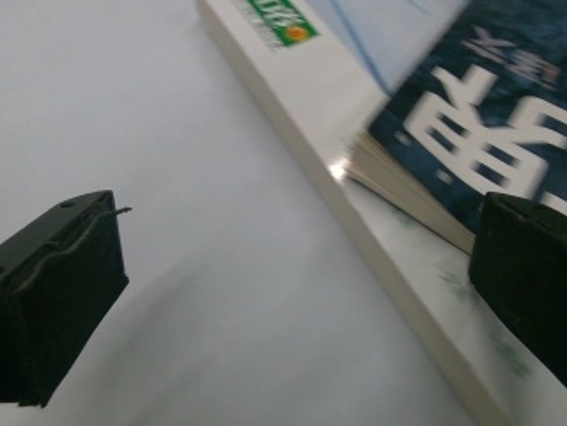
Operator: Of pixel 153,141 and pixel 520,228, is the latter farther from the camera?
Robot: No.
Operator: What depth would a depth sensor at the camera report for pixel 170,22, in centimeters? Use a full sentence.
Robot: The estimated depth of pixel 170,22 from the camera is 16.4 cm.
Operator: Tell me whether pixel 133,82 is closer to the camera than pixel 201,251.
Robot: No.
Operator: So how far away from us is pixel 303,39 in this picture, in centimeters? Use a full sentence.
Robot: The distance from the camera to pixel 303,39 is 13.5 cm.
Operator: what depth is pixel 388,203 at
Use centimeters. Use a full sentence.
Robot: The camera is separated from pixel 388,203 by 10.9 cm.
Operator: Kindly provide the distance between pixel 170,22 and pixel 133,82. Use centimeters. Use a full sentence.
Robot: A string stretched from pixel 170,22 to pixel 133,82 would measure 3.5 cm.
